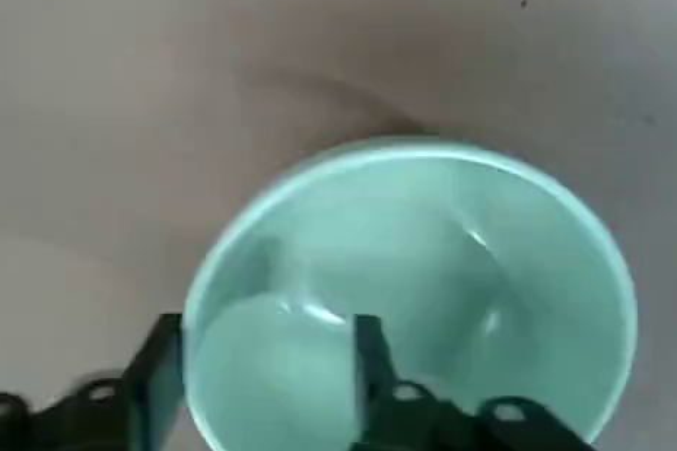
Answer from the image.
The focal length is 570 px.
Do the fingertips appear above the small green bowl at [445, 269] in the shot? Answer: no
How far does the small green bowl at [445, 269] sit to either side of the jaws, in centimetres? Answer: right by 5.4 centimetres
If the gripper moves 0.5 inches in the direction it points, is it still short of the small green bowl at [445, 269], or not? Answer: yes
